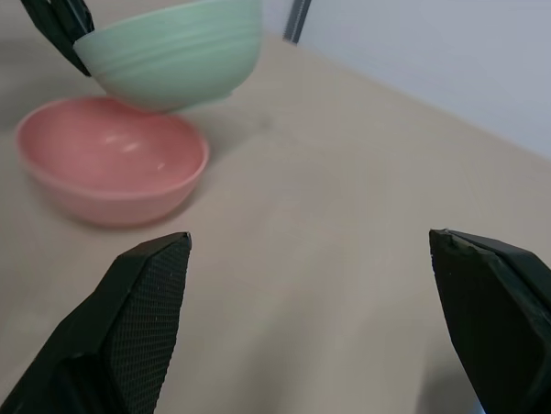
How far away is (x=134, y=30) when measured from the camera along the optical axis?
0.220 metres

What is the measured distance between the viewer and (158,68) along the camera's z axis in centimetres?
23.4

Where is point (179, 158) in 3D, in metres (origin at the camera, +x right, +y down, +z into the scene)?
(-0.087, -0.044, 0.326)

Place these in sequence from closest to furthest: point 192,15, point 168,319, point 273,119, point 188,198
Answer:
point 168,319 < point 192,15 < point 188,198 < point 273,119

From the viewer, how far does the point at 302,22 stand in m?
0.836

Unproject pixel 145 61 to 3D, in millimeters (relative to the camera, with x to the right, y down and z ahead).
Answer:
(-84, -94, 230)

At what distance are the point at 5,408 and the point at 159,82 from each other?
0.733 ft

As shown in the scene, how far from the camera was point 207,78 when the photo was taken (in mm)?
252

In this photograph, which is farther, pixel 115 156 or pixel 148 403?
pixel 115 156

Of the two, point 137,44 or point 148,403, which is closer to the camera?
point 148,403

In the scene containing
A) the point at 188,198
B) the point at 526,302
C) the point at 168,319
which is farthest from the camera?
the point at 188,198

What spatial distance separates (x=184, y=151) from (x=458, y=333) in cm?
28.2

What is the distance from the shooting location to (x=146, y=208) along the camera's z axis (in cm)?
25.5

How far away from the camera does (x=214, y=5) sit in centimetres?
22.8

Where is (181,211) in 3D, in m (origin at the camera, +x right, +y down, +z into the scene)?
(-0.077, 0.004, 0.299)

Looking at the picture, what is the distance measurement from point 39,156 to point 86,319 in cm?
25.1

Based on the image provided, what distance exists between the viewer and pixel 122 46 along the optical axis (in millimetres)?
226

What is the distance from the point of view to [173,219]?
29.0cm

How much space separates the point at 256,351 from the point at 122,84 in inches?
7.79

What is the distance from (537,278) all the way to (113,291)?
3.08 inches

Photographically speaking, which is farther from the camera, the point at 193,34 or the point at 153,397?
the point at 193,34

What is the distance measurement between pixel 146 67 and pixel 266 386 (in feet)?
0.699

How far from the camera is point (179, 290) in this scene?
0.300ft
